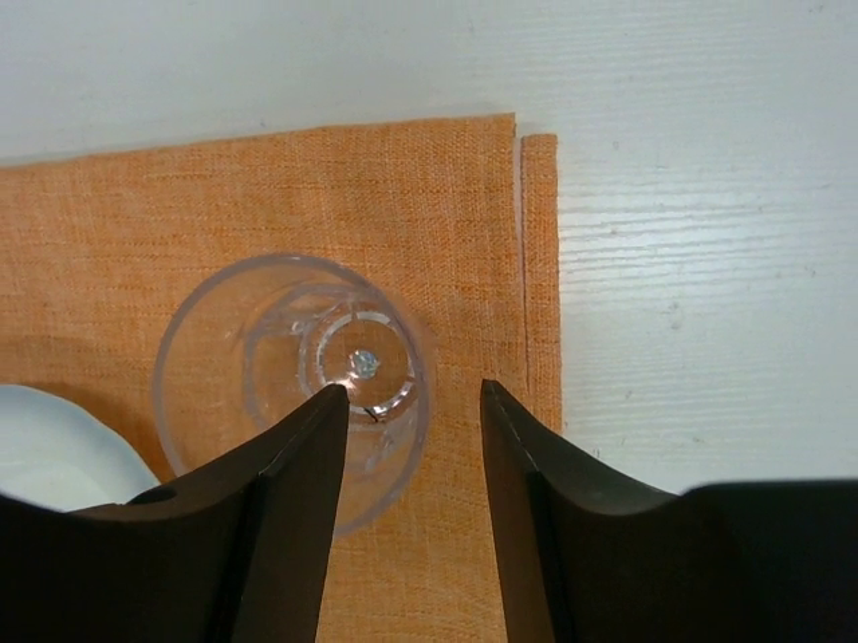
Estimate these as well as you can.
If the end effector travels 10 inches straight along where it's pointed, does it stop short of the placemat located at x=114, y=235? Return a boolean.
False

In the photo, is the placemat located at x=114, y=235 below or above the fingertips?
Above

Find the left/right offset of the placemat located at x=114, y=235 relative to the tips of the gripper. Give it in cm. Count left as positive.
14.3

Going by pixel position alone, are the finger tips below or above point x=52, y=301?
Below

